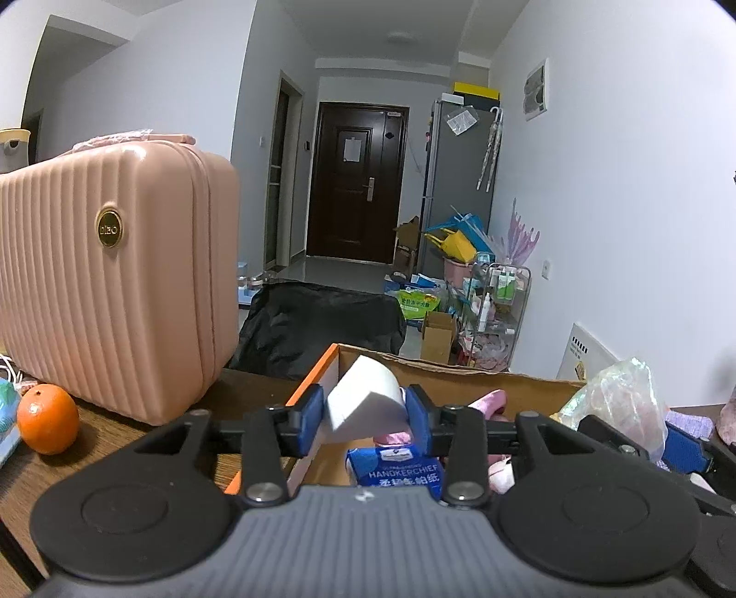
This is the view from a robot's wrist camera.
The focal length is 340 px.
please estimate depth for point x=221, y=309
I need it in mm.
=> Close to 301 mm.
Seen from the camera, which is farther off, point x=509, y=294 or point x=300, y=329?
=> Farther: point x=509, y=294
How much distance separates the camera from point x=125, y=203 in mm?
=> Depth: 179 mm.
